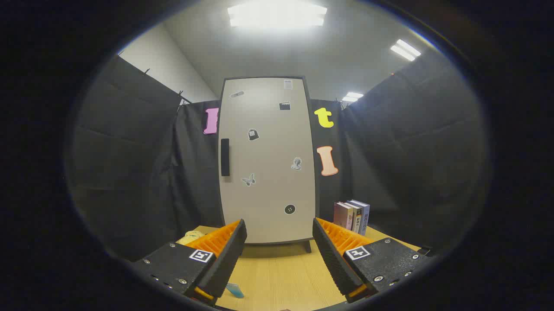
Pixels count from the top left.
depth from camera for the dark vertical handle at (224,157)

47.1 cm

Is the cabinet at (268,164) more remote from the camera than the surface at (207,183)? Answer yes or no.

No

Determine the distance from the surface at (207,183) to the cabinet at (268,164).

93.8 cm

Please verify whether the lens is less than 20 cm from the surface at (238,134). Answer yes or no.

No

